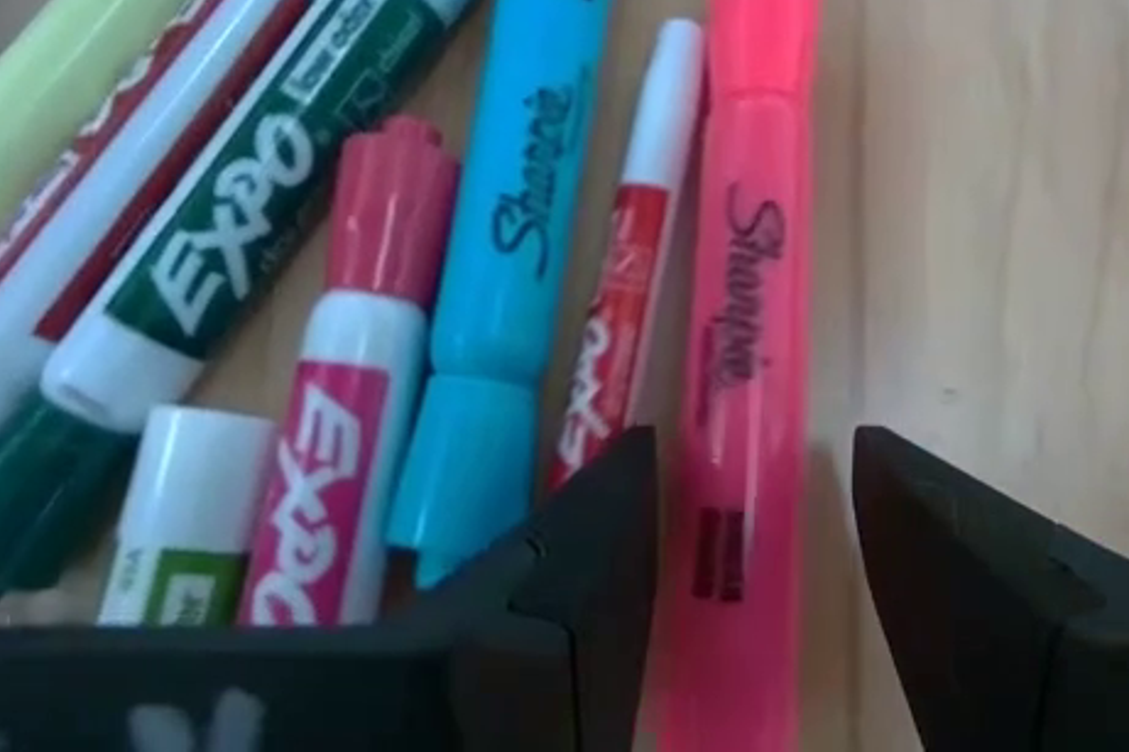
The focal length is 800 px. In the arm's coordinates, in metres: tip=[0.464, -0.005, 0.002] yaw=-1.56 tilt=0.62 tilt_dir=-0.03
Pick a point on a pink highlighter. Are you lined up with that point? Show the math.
Pink highlighter: at (745, 361)
Where the gripper would land if lowered straight down: (755, 449)
Offset right in the image ≈ -0.001 m
Offset up in the image ≈ 0.011 m
Image right, in the arm's axes = (cos(yaw), sin(yaw)) = (cos(-1.56), sin(-1.56)) = (0.011, -1.000)
Image up, in the arm's axes = (-sin(yaw), cos(yaw)) = (1.000, 0.011)
Move = offset right · image right + offset up · image up = -0.001 · (0.011, -1.000) + 0.011 · (1.000, 0.011) = (0.011, 0.001) m
Target = tip + move = (0.464, -0.005) + (0.011, 0.001) = (0.475, -0.004) m
Distance to move = √(0.011² + 0.001²) = 0.011 m
Lined up (within 0.02 m)? 0.011 < 0.02, so yes
